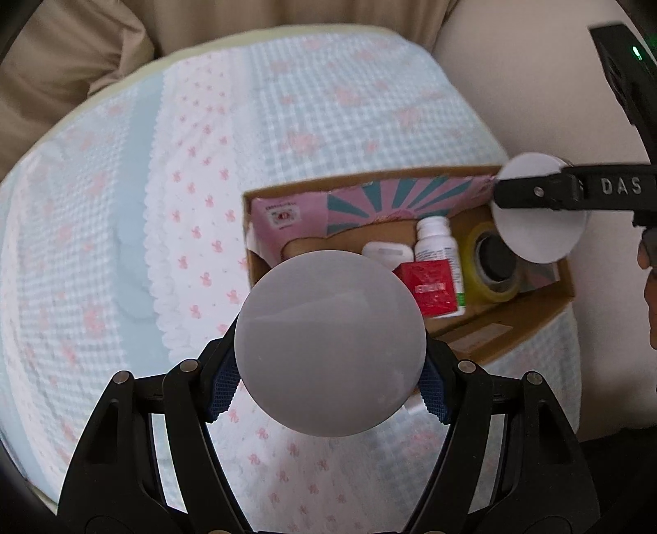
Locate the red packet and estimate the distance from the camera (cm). (430, 287), 17.4 cm
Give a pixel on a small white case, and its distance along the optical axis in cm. (385, 253), 26.6 cm
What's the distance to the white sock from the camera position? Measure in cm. I don't see any white sock in this image.
